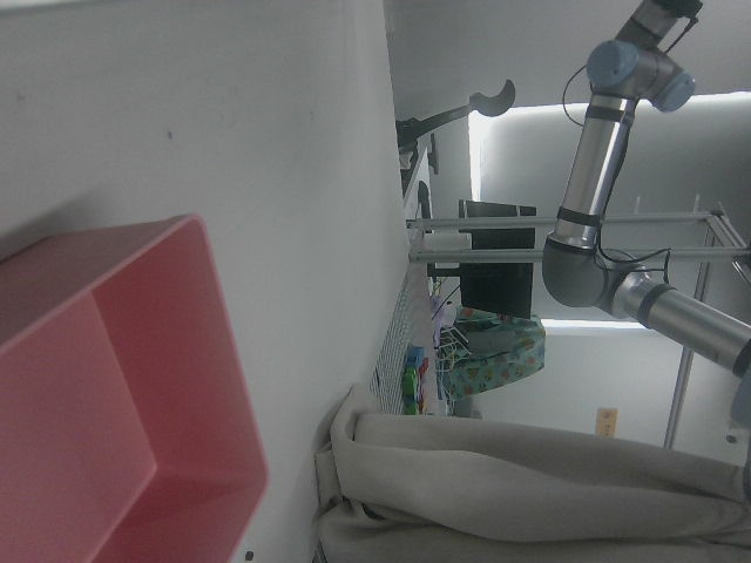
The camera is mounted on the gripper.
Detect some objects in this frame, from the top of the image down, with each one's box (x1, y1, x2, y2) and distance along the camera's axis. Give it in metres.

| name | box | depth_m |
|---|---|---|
| pink plastic box | [0, 216, 268, 563] | 0.428 |
| beige cloth | [316, 387, 751, 563] | 0.789 |

